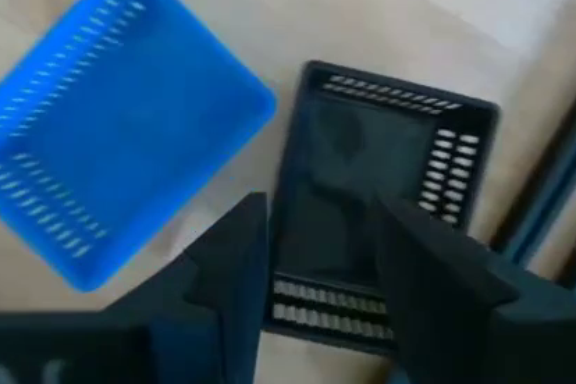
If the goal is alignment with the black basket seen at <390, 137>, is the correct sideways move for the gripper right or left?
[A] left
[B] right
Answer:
B
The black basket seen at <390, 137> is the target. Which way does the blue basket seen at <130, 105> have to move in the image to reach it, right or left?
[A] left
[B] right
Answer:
B
